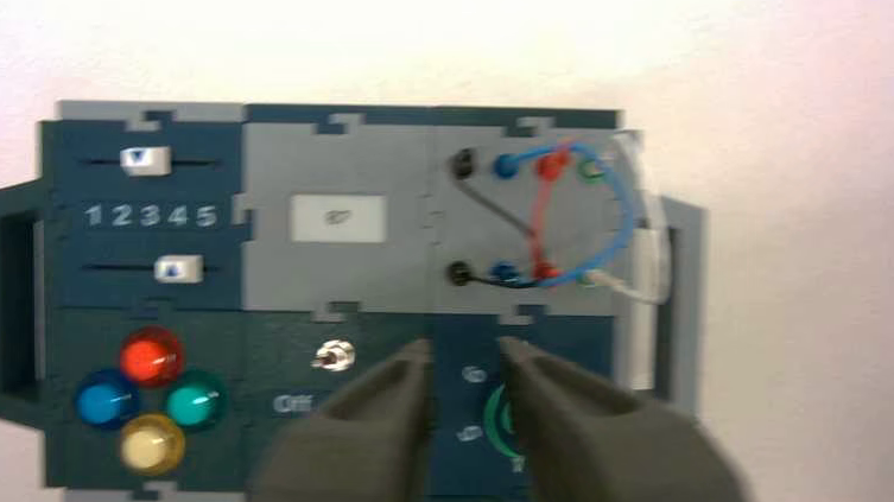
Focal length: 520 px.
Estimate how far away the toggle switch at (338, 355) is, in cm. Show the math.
True size ≈ 1.9 cm
Opposite edges: (317, 351), (354, 359)
Size in pixels = √((354 - 317)² + (359 - 351)²) = 38 px
Depth = focal length · true size / size in pixels = 520 · 1.9 / 38 = 26.0 cm
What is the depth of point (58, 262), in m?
0.25
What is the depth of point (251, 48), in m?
0.35
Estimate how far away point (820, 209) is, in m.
0.36
